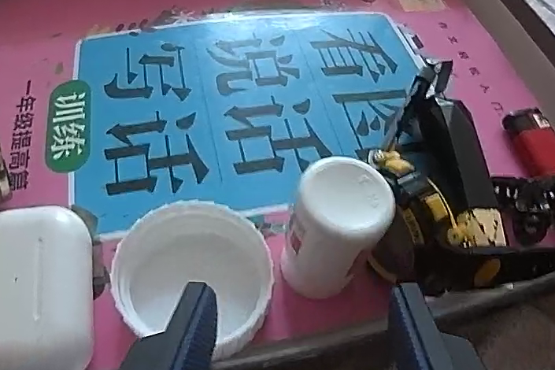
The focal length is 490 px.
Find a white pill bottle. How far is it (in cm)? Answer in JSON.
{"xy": [334, 223], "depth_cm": 12.6}
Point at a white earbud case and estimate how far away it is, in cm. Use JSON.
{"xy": [27, 296], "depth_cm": 12.4}
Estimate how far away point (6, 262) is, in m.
0.128
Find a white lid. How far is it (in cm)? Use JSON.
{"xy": [189, 268], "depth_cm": 14.8}
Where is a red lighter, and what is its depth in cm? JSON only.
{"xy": [542, 146], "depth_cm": 20.6}
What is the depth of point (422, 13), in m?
0.270
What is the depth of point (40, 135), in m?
0.183
